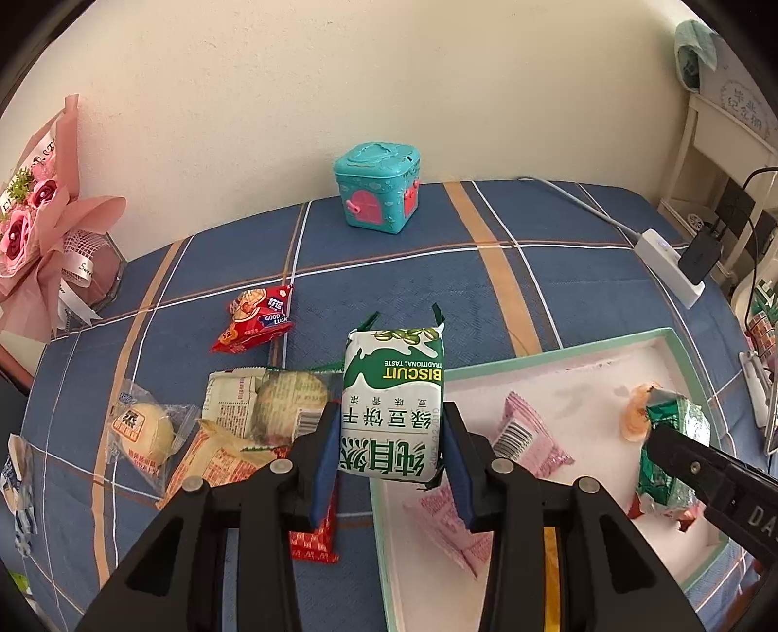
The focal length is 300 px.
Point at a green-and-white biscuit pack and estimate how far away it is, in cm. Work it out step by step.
Location: (393, 404)
Edges: (388, 479), (396, 329)
Span in the image = sqrt((396 - 388)^2 + (479 - 329)^2) = 150 px
Physical span ≈ 5.9 cm
Depth = focal length * physical span / span in the image = 300 * 5.9 / 150 = 11.8 cm
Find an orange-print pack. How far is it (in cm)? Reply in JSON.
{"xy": [219, 465], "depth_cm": 15.9}
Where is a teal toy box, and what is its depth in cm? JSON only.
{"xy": [377, 195], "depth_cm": 28.2}
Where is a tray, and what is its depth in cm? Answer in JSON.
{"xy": [561, 355], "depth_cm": 19.5}
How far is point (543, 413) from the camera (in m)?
0.19
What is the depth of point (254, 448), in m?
0.18
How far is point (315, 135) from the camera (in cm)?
31.5
